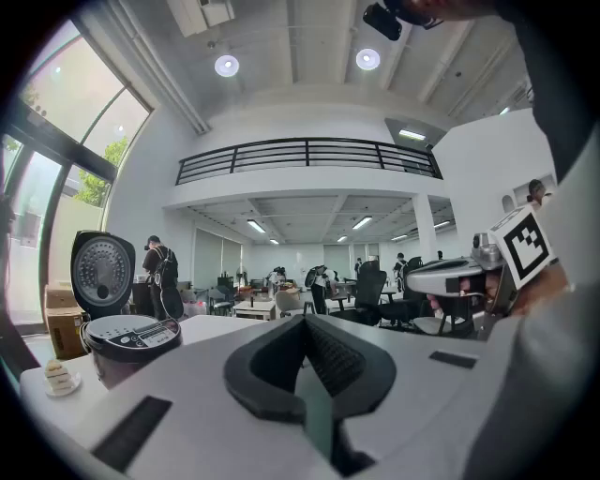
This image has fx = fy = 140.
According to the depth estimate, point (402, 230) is 4.97 m from the camera.
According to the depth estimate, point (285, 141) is 2.49 m from the camera.
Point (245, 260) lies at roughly 6.05 m from the camera.
